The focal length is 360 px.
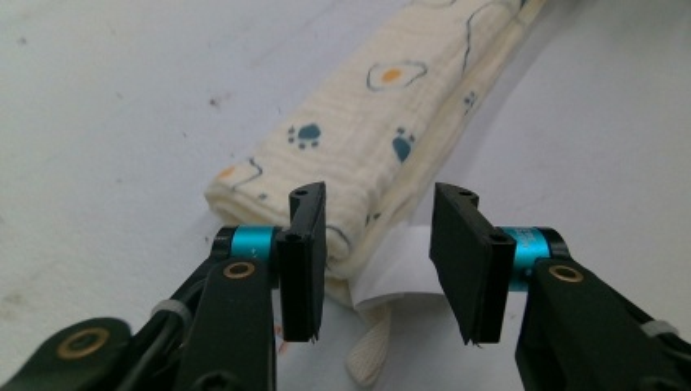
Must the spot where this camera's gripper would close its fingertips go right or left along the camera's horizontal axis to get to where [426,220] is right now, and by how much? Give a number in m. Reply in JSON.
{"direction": "right", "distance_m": 0.027}

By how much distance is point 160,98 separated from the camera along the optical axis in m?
0.204

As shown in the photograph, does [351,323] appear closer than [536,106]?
Yes

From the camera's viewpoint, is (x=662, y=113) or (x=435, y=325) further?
(x=662, y=113)

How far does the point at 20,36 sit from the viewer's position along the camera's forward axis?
0.240 m

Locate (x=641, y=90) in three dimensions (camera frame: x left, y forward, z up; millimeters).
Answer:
(-176, 210, 63)

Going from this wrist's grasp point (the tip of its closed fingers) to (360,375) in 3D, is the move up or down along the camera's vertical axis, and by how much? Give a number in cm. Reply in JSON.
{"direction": "down", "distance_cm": 5.6}

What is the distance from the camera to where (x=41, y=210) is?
0.529 feet

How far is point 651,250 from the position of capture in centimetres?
15.2

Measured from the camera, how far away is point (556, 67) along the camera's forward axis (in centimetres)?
22.1

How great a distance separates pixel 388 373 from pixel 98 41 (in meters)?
0.272

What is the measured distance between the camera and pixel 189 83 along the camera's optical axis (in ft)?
0.694

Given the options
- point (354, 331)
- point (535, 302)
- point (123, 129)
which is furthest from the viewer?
point (123, 129)

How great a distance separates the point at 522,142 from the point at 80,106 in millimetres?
247

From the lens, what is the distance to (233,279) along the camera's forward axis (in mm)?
67

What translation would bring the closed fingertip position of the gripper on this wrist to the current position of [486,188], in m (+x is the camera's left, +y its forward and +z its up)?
(-0.058, 0.056, 0.011)

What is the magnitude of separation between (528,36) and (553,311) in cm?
23.9

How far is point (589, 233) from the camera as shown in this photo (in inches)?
6.15

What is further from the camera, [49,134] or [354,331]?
[49,134]

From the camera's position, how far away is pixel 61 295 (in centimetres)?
13.9

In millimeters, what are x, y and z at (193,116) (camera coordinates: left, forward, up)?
(85, 196, 44)

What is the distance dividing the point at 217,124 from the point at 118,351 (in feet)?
0.518

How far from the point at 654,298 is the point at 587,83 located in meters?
0.133

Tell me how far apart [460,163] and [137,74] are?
0.199m

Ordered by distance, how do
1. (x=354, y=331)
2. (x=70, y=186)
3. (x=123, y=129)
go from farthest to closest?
1. (x=123, y=129)
2. (x=70, y=186)
3. (x=354, y=331)

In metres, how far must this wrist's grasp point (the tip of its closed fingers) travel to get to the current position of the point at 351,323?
0.046

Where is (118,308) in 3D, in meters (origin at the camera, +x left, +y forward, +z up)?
(0.089, 0.137, -0.044)
